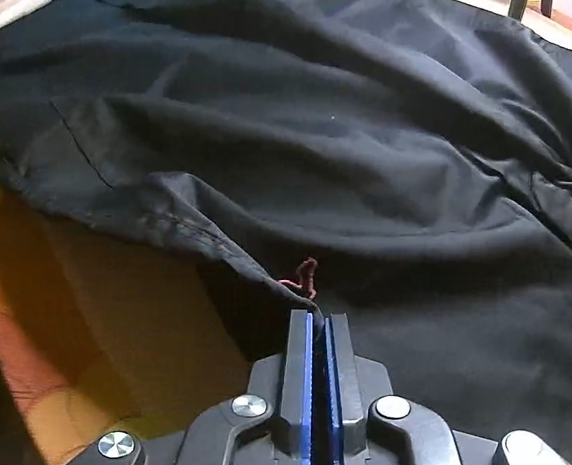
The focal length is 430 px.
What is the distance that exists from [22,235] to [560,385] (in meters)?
0.277

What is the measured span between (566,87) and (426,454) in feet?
0.953

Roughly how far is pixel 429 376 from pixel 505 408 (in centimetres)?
3.7

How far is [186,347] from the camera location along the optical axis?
169 mm

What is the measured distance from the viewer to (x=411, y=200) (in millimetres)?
207

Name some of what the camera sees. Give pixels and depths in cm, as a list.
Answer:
- small red logo [304,272]: 18.9 cm

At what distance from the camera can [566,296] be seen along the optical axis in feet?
0.589

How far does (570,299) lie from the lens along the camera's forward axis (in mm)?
178

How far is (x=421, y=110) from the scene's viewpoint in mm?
246

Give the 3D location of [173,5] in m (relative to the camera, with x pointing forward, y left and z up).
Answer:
(0.322, 0.100, 0.194)

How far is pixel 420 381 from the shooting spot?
0.159m

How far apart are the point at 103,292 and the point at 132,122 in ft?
0.336

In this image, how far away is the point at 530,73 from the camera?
27.6cm

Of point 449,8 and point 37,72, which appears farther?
point 449,8

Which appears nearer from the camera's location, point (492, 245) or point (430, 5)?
point (492, 245)

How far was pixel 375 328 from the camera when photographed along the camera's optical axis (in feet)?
0.572

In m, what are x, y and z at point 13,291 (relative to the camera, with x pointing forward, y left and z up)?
(0.181, 0.137, -0.031)

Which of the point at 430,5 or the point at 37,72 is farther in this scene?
the point at 430,5
